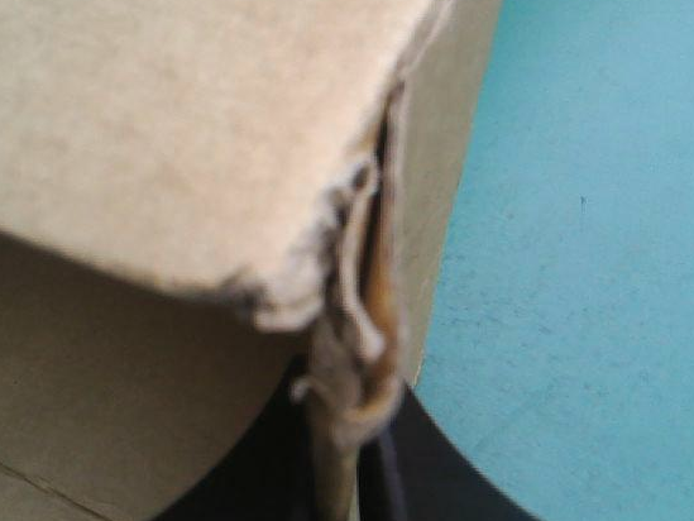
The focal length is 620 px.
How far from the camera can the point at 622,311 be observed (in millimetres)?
266

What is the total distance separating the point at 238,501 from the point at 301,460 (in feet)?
0.040

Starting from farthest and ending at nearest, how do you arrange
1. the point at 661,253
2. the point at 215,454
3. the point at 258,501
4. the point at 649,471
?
the point at 661,253 > the point at 649,471 > the point at 215,454 > the point at 258,501

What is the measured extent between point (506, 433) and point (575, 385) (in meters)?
0.035

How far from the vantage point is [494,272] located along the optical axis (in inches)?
10.81

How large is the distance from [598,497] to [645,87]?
8.23 inches

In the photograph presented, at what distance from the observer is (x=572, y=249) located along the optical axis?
11.04 inches

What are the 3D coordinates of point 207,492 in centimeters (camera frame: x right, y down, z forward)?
(-1.6, 2.7, 7.4)

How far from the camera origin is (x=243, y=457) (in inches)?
3.27

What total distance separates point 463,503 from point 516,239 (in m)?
0.222

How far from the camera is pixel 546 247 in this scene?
281 mm

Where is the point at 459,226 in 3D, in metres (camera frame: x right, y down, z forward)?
(0.051, -0.015, 0.286)

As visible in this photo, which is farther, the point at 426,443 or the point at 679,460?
the point at 679,460

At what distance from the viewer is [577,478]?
23.5 cm

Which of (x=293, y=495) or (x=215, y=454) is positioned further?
(x=215, y=454)

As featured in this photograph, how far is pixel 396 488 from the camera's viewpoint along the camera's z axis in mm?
77

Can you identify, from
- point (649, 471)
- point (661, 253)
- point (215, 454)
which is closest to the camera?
point (215, 454)

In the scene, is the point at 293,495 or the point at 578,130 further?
the point at 578,130

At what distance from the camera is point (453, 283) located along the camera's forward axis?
0.892 ft

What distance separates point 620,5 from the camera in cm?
35.8

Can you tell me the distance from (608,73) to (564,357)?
0.165 metres

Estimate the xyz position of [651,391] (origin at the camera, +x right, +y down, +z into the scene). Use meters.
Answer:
(0.119, 0.051, 0.250)

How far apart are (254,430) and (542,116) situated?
0.891 feet
